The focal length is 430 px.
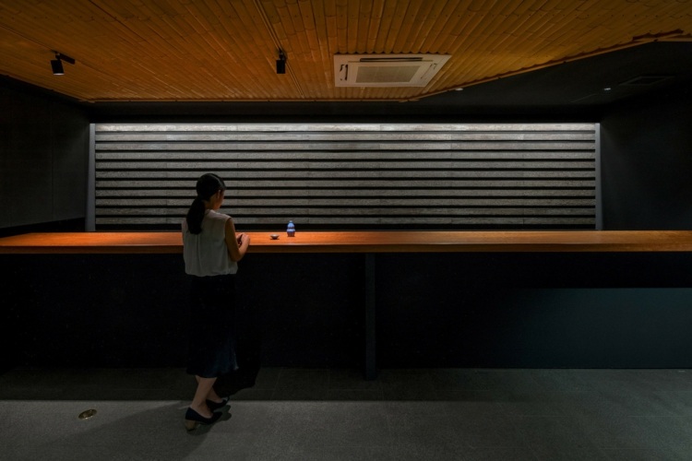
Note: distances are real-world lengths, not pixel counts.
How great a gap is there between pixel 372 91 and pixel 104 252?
327 cm

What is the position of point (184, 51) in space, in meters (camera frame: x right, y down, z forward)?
(-1.31, -1.45, 3.45)

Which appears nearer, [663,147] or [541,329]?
[541,329]

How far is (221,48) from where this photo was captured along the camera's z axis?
3.38 meters

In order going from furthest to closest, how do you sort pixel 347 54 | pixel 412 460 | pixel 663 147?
pixel 663 147
pixel 347 54
pixel 412 460

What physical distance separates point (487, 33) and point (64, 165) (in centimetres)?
547

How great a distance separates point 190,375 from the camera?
135 inches

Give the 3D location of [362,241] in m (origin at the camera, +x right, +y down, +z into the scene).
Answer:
(0.12, 0.08, 3.29)

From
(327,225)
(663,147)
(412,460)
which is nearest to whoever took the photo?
(412,460)

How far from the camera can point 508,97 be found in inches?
210

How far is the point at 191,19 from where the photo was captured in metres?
2.84

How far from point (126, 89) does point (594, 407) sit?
539 centimetres

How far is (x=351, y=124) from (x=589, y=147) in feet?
12.0

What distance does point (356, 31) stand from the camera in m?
3.03

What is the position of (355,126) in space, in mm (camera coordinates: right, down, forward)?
(149, -1601, 6586)

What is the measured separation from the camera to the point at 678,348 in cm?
349

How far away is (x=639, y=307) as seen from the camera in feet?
11.4

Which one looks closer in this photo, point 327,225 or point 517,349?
point 517,349

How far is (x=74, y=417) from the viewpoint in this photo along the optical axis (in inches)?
111

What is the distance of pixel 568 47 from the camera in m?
3.40

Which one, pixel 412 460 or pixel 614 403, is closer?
pixel 412 460

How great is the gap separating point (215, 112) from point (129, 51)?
2.80m

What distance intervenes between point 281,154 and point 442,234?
3.67 meters
